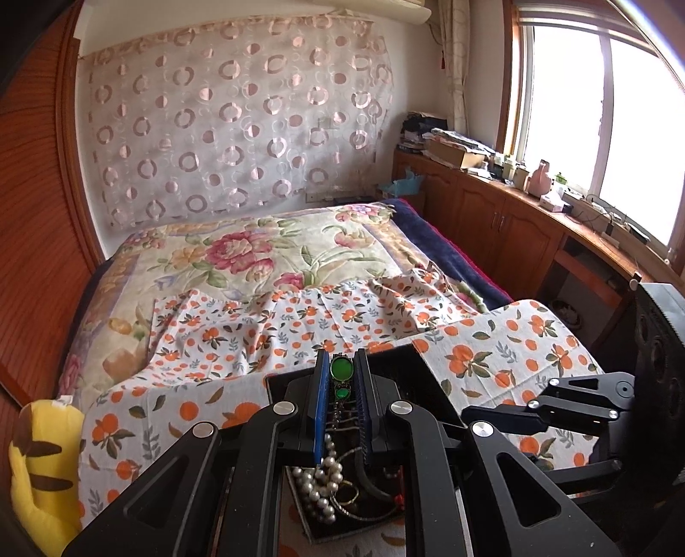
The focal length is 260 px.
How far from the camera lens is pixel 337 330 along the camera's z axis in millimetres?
654

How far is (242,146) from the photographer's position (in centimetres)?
152.8

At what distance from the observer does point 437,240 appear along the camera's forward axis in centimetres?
107.7

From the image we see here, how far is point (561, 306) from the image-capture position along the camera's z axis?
1188 millimetres

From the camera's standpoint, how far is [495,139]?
1433 mm

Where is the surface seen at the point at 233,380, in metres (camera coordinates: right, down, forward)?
(-0.110, 0.090, 0.241)

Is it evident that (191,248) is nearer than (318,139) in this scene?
Yes

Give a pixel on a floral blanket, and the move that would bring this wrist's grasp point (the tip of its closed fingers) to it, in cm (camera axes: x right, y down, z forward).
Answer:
(274, 253), offset (-24.9, -17.7, 81.5)

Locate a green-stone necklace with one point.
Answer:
[341,367]

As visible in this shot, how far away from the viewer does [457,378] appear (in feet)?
0.835

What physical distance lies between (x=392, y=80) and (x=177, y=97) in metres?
1.578

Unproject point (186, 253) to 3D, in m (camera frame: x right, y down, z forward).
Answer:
(-0.627, -0.156, 0.922)

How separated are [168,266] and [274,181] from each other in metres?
1.203

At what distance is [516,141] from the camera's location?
4.497 ft

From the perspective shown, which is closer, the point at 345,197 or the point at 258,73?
the point at 258,73

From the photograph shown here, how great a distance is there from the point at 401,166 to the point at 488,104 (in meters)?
0.905

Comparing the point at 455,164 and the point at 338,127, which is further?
the point at 338,127

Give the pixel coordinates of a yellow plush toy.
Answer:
(41, 463)

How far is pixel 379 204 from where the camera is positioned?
136.5 cm

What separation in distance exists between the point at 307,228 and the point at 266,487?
3.636 ft
